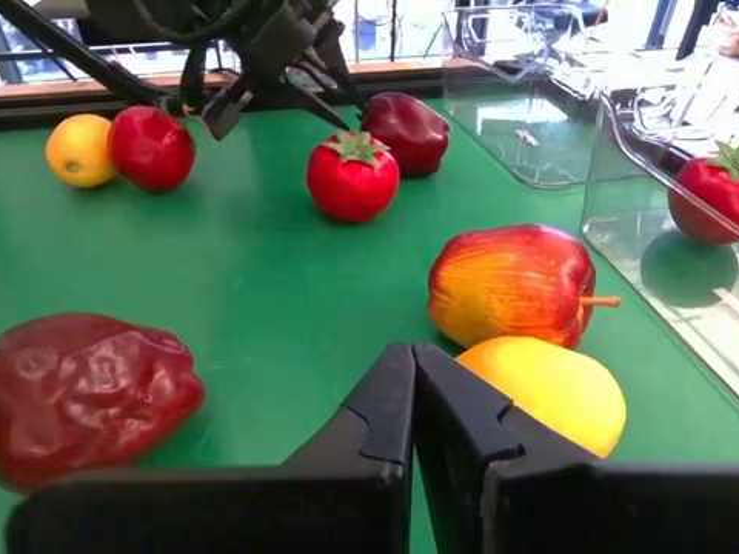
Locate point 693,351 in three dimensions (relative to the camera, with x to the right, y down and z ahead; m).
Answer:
(0.189, 0.044, 0.290)

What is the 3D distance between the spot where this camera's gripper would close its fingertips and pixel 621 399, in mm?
141

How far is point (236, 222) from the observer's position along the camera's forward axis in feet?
1.322

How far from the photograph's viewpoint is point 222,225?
1.307 feet

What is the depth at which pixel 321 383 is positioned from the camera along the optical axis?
0.269m

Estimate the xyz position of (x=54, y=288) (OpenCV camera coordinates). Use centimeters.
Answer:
(-21.0, 0.8, 33.3)

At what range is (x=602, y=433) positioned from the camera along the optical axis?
0.197 meters

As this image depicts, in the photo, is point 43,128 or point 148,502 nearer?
point 148,502

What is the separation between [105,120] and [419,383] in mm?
448

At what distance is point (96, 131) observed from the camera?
42.1 cm

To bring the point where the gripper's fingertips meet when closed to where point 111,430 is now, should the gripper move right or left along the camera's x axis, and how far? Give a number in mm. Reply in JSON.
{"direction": "left", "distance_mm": 111}

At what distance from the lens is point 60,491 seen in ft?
0.109

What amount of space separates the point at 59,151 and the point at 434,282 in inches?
13.40

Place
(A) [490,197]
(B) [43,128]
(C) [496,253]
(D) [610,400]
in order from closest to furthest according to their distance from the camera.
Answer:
(D) [610,400], (C) [496,253], (A) [490,197], (B) [43,128]

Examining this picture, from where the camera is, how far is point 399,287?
13.27 inches

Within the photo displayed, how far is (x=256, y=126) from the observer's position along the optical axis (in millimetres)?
573

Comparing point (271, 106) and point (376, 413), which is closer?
point (376, 413)

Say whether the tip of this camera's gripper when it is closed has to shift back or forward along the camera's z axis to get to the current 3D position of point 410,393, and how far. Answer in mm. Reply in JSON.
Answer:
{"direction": "back", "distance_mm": 31}

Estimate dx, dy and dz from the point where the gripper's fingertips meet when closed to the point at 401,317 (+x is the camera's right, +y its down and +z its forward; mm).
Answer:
(9, 6, 202)

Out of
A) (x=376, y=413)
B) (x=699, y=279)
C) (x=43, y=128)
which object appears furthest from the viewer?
(x=43, y=128)

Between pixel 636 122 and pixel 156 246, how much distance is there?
1.254 feet

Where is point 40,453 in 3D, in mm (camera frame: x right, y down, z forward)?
(-119, 64, 180)

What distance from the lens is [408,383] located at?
82mm

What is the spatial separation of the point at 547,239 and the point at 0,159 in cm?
53.1

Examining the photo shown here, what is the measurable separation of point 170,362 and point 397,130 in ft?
0.939

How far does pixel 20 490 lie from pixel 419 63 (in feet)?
2.168

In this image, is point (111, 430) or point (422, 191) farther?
point (422, 191)
